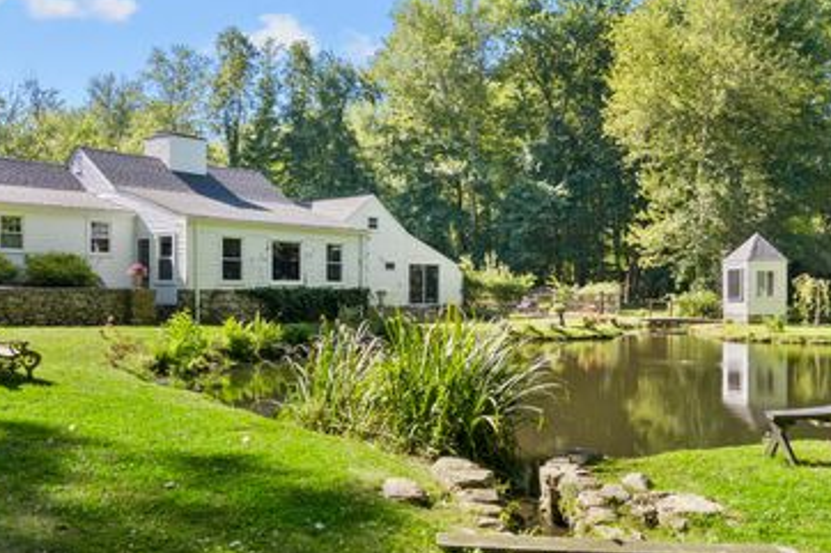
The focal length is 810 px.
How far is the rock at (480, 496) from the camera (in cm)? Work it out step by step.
Endpoints: (454, 496), (499, 496)
Actual size ≈ 32.8 cm
Apparent size = 499 − 454 = 45 px
Distance = focal length × actual size / apparent size = 810 × 32.8 / 45 = 590.4 cm
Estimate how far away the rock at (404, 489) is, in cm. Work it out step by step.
Endpoints: (380, 486), (428, 495)
Actual size ≈ 34.1 cm
Apparent size = √((428 − 380)² + (495 − 486)²) = 49 px
Distance = focal length × actual size / apparent size = 810 × 34.1 / 49 = 563.7 cm
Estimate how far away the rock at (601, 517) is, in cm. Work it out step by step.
Endpoints: (580, 520), (616, 513)
Actual size ≈ 26.0 cm
Apparent size = √((616 − 580)² + (520 − 513)²) = 37 px
Distance = focal length × actual size / apparent size = 810 × 26.0 / 37 = 569.2 cm
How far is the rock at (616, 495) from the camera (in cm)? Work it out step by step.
Endpoints: (598, 494), (630, 494)
Actual size ≈ 23.6 cm
Apparent size = 630 − 598 = 32 px
Distance = focal length × actual size / apparent size = 810 × 23.6 / 32 = 597.4 cm
